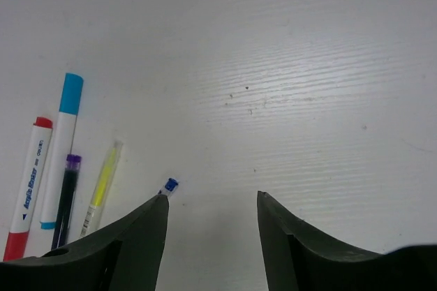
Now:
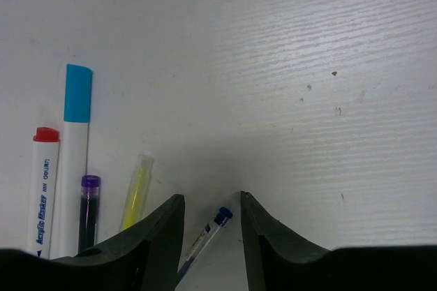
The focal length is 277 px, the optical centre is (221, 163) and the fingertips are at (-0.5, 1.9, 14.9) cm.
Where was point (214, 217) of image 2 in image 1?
[164, 184]
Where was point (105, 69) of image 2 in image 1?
[93, 78]
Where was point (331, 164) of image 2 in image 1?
[247, 147]
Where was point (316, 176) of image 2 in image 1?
[237, 156]
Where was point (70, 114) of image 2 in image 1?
[64, 107]
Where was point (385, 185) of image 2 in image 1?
[282, 162]
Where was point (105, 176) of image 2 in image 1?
[84, 155]
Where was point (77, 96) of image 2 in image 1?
[70, 95]
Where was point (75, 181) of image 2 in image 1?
[62, 158]
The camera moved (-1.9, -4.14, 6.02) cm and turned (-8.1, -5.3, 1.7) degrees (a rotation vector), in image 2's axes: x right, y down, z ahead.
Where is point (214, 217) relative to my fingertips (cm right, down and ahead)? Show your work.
In image 1: (164, 184)
Lens distortion: small
With the camera's turn undone = (164, 184) rotated by (8.1, 5.3, -1.7) degrees = (190, 146)
Disparity in y = 146 − 217 = -71 px
Pixels from centre = 146 − 163 = -17 px
Depth = (focal length × move down − pixels from centre × move ahead) / disparity = (277 × (-4.14) − (-17) × 6.02) / (-71) = (-1146.78 − (-102.34)) / (-71) = -1044.44 / (-71) = 14.7 cm
Right of the camera = (x − centre x) × depth / focal length = (214 − 221) × 14.7 / 277 = -0.4 cm
Down from the camera = (y − centre y) × depth / focal length = (217 − 163) × 14.7 / 277 = 2.9 cm
From the fingertips = (right, down, depth) − fingertips = (-0.4, 2.9, 14.7) − (-0.5, 1.9, 14.9) = (0.1, 1.0, -0.2) cm
Would closing now pinch that exact spot? yes
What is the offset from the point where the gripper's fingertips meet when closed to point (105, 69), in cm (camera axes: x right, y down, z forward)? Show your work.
In image 1: (93, 78)
Lens distortion: small
With the camera's turn undone = (93, 78) rotated by (8.1, 5.3, -1.7) degrees = (114, 41)
Disparity in y = 41 − 69 = -28 px
Pixels from centre = 41 − 163 = -122 px
Depth = (focal length × move down − pixels from centre × move ahead) / disparity = (277 × (-4.14) − (-122) × 6.02) / (-28) = (-1146.78 − (-734.44)) / (-28) = -412.34 / (-28) = 14.7 cm
Right of the camera ≈ -6.3 cm
Down from the camera ≈ -5.0 cm
From the fingertips = (right, down, depth) − fingertips = (-6.3, -5.0, 14.7) − (-0.5, 1.9, 14.9) = (-5.8, -6.9, -0.2) cm
Would closing now pinch that exact spot? no
